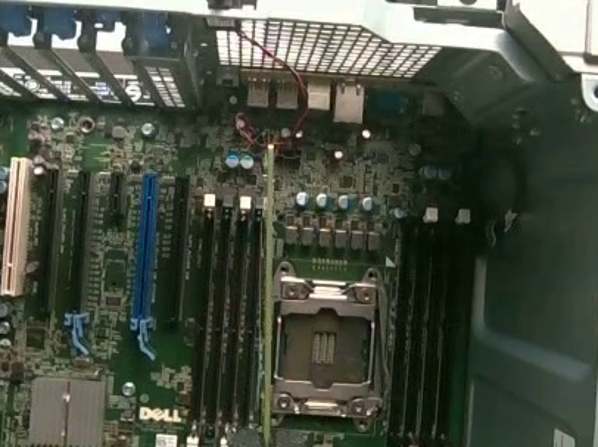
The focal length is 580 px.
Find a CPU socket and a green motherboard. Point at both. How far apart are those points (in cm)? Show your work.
CPU socket: pixel (329, 321), depth ≈ 36.3 cm
Green motherboard: pixel (118, 368), depth ≈ 36.5 cm
Difference in the image plane ≈ 13.6 cm
Depth difference = 36.5 - 36.3 = 0.2 cm
Distance = √(difference in the image plane² + depth difference²) = √(13.6² + 0.2²) = 13.6 cm
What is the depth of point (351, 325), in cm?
36.3
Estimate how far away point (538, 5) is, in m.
0.225
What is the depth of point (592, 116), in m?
0.241
